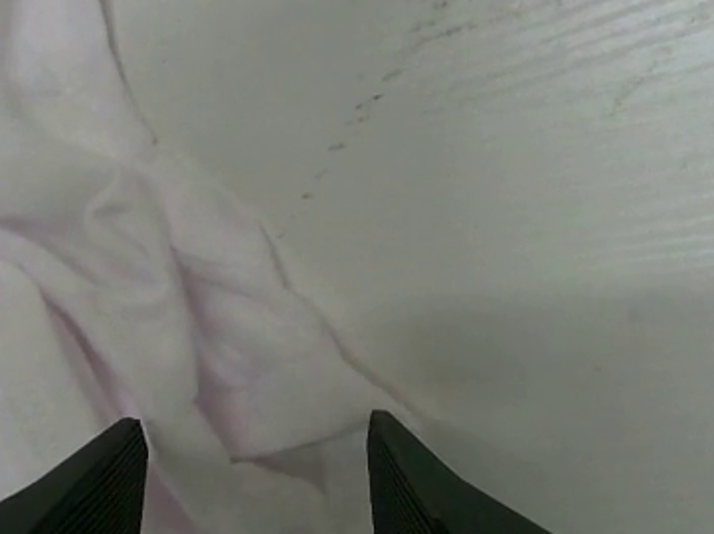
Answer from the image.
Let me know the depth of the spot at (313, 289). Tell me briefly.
16.5 cm, roughly.
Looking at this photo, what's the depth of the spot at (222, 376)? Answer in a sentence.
That's 16.7 cm.
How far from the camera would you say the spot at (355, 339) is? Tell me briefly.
Roughly 16.3 cm.
